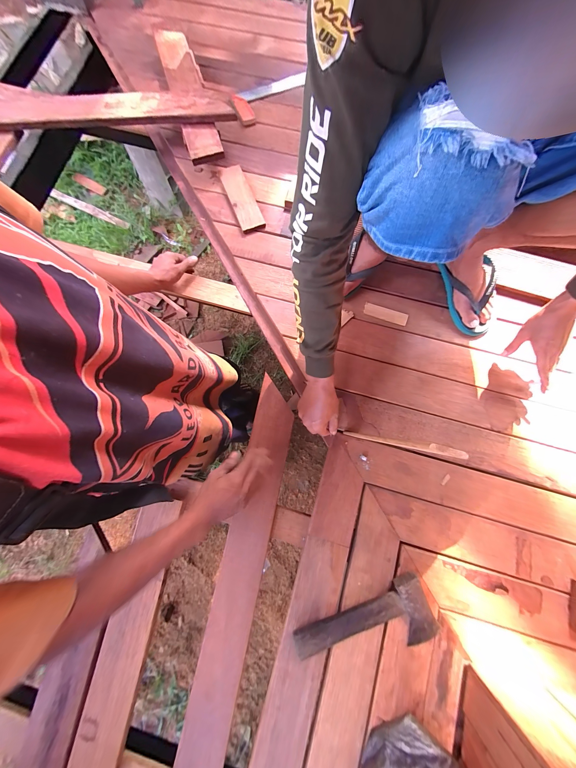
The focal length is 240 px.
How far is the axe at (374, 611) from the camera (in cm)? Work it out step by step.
Endpoints: (299, 658), (428, 601)
Real size ≈ 26.6 cm
Size in pixels = sqrt((428 - 299)^2 + (658 - 601)^2) = 141 px
Depth = focal length * real size / size in pixels = 240 * 26.6 / 141 = 45.3 cm
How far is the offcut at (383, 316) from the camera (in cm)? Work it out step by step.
Endpoints: (363, 307), (407, 321)
Real size ≈ 11.5 cm
Size in pixels = sqrt((407 - 363)^2 + (321 - 307)^2) = 46 px
Depth = focal length * real size / size in pixels = 240 * 11.5 / 46 = 60.0 cm
